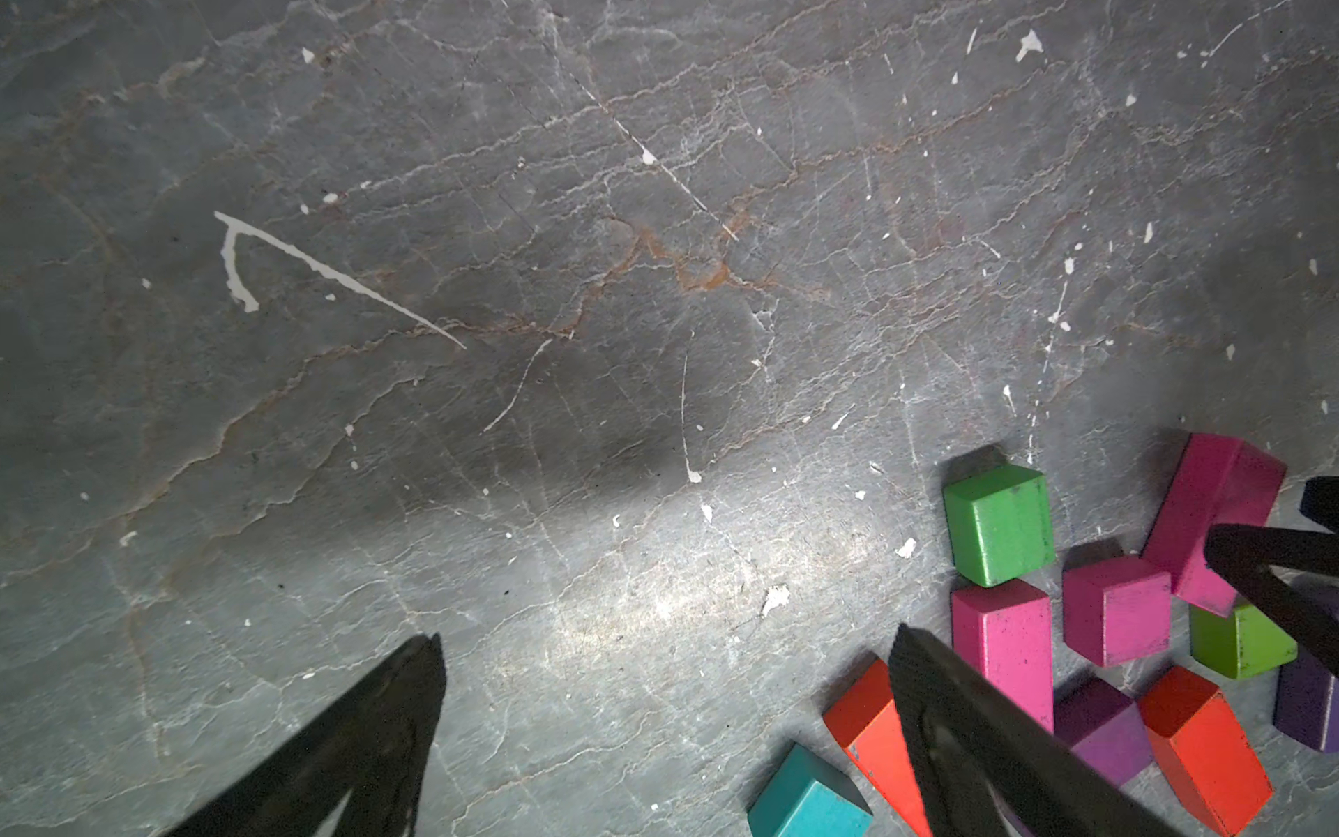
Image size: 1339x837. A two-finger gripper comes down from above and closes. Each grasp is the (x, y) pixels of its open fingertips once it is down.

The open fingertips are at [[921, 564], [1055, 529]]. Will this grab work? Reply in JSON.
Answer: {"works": true}

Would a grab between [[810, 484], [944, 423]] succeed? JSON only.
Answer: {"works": false, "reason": "misses"}

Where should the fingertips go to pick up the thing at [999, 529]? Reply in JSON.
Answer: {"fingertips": [[902, 565], [1068, 485]]}

